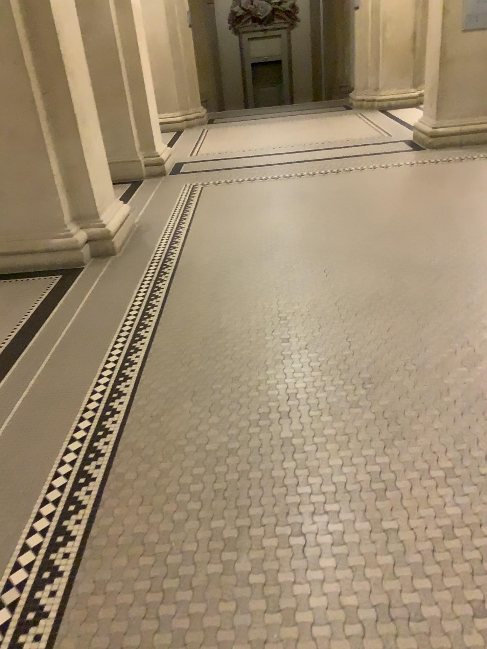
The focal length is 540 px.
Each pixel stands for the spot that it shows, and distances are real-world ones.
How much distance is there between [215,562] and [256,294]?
1793 mm

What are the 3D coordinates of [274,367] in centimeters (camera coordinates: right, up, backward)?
(14, -22, -240)

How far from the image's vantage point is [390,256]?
136 inches

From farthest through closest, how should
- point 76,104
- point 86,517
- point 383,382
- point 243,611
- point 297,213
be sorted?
point 297,213 > point 76,104 > point 383,382 > point 86,517 > point 243,611

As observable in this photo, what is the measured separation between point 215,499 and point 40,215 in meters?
2.74

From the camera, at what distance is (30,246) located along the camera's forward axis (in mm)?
3793

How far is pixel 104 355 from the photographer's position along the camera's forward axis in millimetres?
2660

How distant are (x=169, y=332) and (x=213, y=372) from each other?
480 mm

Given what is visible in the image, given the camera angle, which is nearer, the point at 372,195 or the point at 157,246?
the point at 157,246

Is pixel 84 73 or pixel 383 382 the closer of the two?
pixel 383 382

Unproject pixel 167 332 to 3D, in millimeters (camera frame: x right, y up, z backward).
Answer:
(-391, -77, -2797)

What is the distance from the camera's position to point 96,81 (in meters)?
4.46

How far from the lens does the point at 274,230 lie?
162 inches

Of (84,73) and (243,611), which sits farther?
(84,73)

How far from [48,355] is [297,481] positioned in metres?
1.53

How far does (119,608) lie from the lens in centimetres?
144

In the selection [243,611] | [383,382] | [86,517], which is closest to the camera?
[243,611]

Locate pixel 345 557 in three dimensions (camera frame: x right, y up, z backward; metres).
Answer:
(0.29, -0.67, -1.51)

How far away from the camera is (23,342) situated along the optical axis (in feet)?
9.39

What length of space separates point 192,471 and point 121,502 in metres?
0.26

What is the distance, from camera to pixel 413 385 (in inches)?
86.1

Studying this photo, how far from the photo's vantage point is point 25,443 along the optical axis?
6.89 ft

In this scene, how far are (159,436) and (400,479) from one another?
2.94 ft
